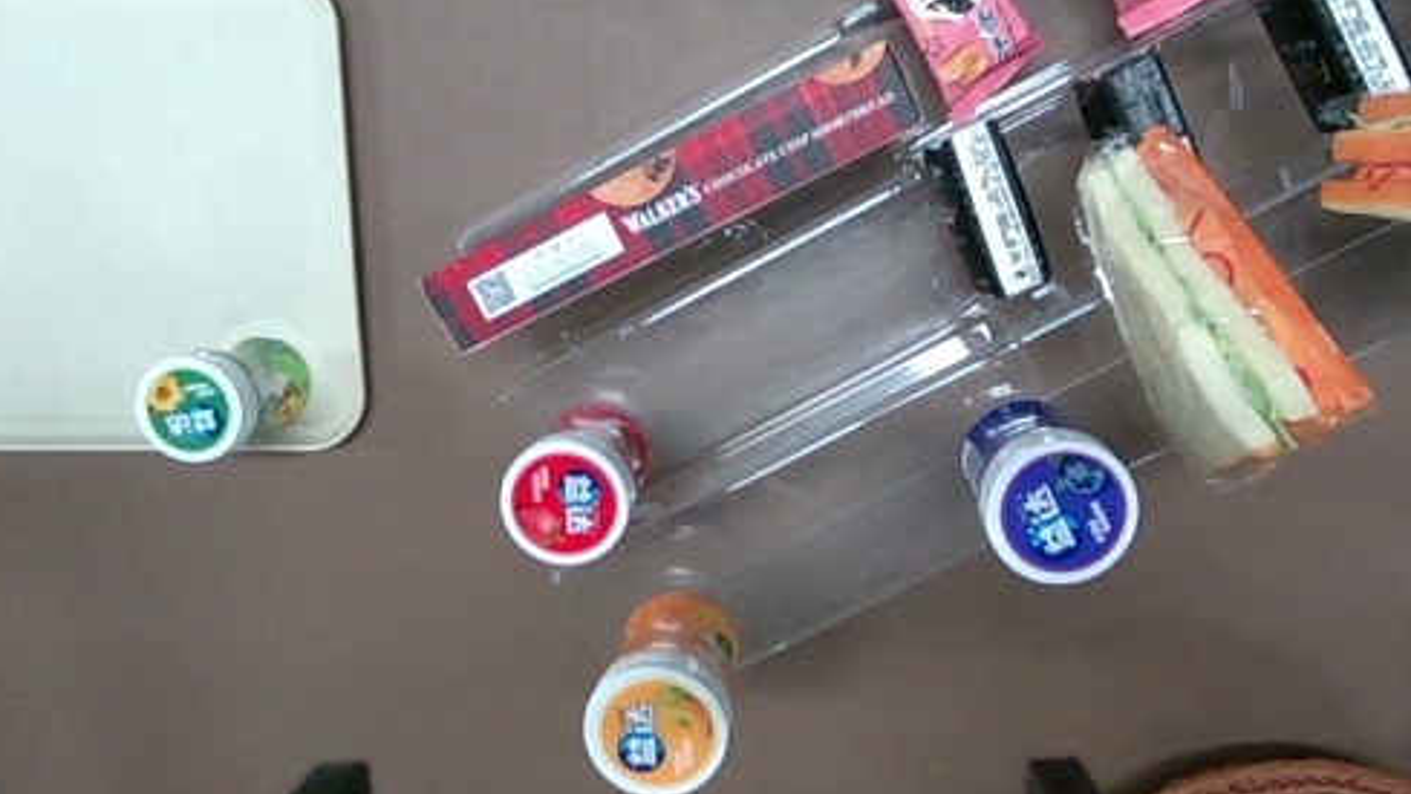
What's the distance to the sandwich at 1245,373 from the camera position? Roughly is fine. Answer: 38cm
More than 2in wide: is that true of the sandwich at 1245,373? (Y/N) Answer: Y
